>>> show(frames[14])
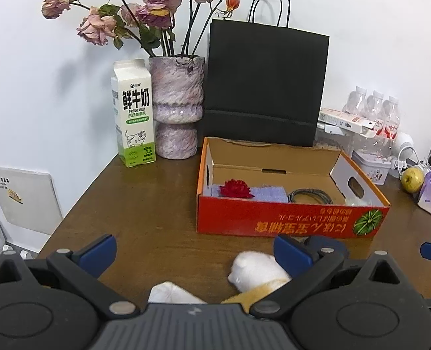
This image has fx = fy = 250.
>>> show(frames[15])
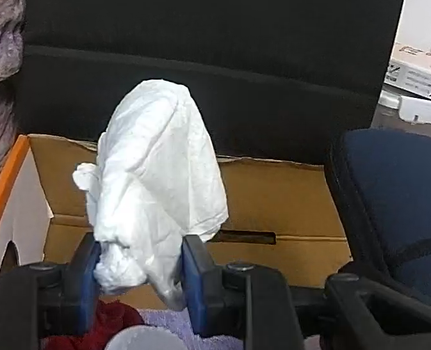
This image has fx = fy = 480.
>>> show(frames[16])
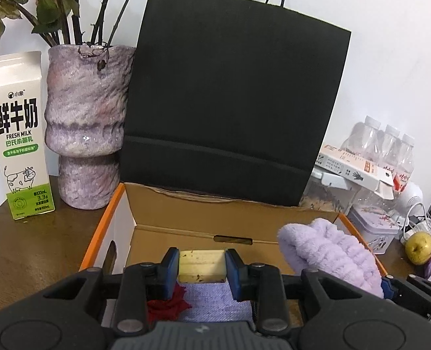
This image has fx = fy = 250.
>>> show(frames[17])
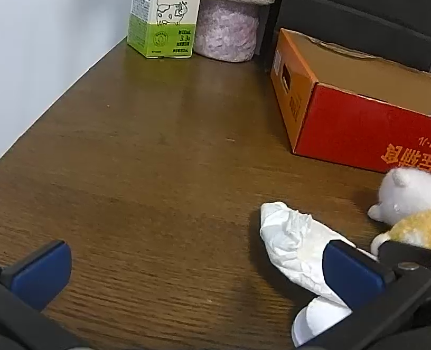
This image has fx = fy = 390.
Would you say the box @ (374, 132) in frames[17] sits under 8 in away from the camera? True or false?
False.
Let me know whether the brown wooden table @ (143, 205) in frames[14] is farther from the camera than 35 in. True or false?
False.
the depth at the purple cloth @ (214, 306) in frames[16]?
9.0 in.
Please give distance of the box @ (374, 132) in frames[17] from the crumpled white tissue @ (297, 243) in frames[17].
6.8 in.
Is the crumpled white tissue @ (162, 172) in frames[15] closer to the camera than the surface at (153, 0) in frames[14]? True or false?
True.
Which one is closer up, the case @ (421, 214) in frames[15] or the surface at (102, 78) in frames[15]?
The case @ (421, 214) in frames[15].
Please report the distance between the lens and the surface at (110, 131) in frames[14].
26.4 in.
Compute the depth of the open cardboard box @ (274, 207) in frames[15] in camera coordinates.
14.1 in.
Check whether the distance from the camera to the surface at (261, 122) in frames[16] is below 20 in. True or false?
True.
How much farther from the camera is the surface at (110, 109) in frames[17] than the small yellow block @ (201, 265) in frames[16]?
9.0 in.
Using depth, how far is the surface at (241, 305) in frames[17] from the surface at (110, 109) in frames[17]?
9.2 in.
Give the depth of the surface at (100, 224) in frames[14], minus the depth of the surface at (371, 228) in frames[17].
3.0 in.
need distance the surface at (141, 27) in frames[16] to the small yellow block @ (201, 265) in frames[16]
10.3 in.
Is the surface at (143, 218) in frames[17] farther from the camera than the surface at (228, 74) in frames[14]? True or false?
False.
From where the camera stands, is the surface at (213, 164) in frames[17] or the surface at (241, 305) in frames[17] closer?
The surface at (241, 305) in frames[17].
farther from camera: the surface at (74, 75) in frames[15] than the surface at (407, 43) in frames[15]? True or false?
False.
